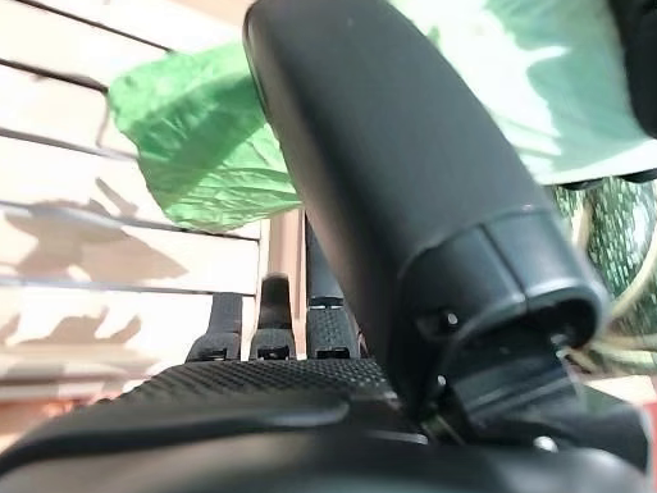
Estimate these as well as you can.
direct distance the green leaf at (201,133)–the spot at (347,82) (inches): 3.5
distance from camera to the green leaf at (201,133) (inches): 5.6
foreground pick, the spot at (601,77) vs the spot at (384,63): spot at (384,63)
